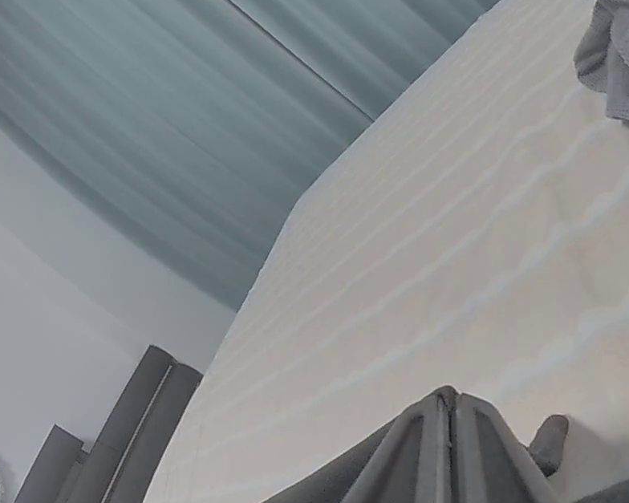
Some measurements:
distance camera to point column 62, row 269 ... 2.3 m.
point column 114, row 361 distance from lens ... 2.3 m.
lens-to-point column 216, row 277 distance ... 2.6 m.
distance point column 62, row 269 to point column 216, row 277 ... 0.9 m.
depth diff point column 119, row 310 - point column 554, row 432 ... 2.2 m.
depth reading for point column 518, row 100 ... 0.4 m.
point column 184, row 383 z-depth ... 2.3 m.
